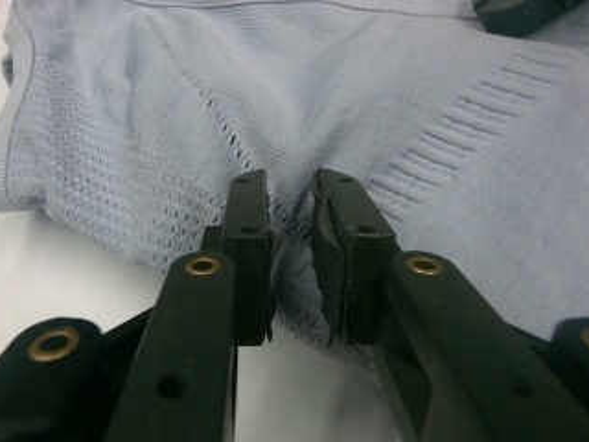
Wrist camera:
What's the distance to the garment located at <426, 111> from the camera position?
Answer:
about 117 mm
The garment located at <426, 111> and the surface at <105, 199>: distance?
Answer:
about 94 mm
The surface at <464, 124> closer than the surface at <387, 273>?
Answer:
nope
